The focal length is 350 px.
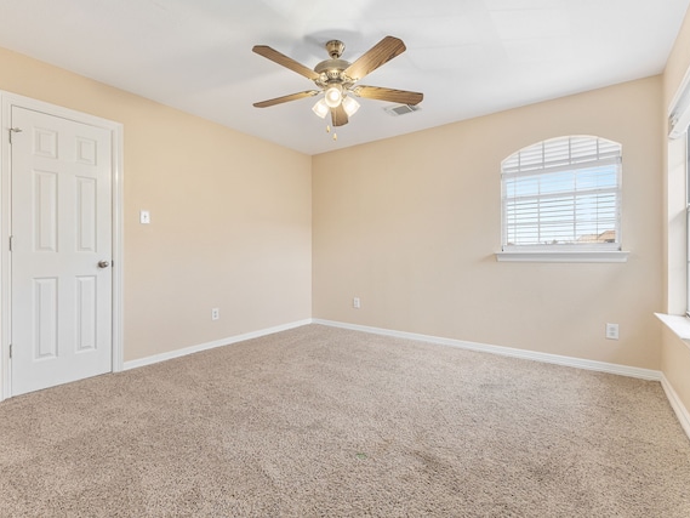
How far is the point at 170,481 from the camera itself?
1.55m

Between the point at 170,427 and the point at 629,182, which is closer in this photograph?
the point at 170,427

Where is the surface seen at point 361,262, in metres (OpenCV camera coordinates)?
(0.22, 0.05, 4.60)

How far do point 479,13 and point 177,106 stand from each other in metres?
2.73

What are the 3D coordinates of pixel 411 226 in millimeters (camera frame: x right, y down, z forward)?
(792, -389, 4164)

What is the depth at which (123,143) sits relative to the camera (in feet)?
9.89

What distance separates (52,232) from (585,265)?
439 cm

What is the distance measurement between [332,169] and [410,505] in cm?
413

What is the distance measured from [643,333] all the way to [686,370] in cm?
89

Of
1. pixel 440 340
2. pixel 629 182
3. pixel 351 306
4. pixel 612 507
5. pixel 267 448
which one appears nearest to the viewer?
pixel 612 507

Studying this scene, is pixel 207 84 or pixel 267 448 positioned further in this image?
pixel 207 84

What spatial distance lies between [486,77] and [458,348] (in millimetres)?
2591

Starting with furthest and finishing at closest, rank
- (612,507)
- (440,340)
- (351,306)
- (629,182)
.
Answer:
(351,306) > (440,340) > (629,182) > (612,507)

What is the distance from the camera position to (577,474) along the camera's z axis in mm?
1628

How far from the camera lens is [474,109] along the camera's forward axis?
3472mm

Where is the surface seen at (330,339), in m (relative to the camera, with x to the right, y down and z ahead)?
(-0.17, 0.95, 4.12)

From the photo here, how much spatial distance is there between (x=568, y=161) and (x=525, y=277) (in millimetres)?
1121

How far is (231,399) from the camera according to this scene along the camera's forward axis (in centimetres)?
242

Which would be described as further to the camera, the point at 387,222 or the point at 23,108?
the point at 387,222

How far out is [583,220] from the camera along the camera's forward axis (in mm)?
3163

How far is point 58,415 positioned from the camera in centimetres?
215

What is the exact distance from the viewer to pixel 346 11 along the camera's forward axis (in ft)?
6.68

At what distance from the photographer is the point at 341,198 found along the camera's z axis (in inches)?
188
